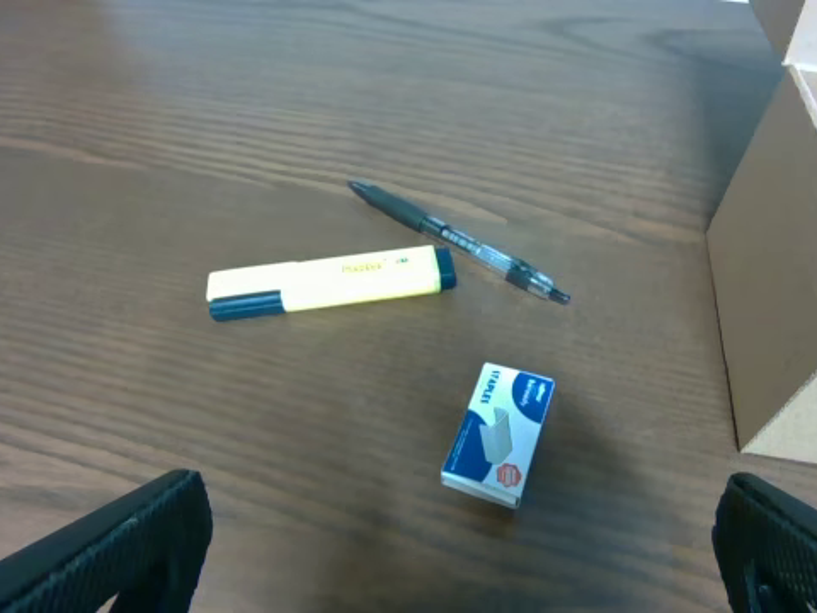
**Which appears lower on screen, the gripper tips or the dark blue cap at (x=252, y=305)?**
the gripper tips

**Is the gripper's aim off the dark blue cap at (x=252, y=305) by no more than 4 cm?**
no

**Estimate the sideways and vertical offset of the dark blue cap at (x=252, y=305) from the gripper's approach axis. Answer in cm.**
left by 9.5 cm; down by 4.0 cm

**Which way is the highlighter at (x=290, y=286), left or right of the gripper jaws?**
left

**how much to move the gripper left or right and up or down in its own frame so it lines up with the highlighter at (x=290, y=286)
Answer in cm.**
left by 7.8 cm; down by 3.3 cm

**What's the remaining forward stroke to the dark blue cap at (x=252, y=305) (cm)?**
16.0 cm

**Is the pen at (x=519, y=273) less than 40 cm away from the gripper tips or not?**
yes

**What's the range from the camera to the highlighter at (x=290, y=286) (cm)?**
25.9 cm

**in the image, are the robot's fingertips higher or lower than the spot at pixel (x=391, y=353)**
lower

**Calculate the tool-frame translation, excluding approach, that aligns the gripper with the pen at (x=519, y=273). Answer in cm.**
right by 3.1 cm; down by 3.5 cm

